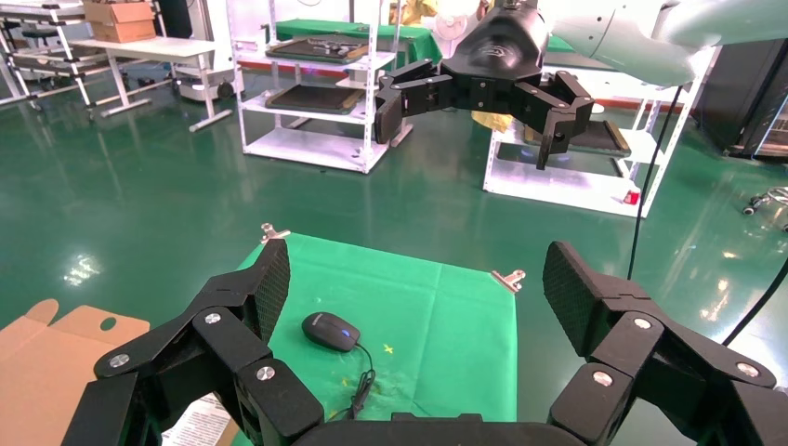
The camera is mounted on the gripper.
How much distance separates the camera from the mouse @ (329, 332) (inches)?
27.0

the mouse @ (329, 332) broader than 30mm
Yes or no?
yes

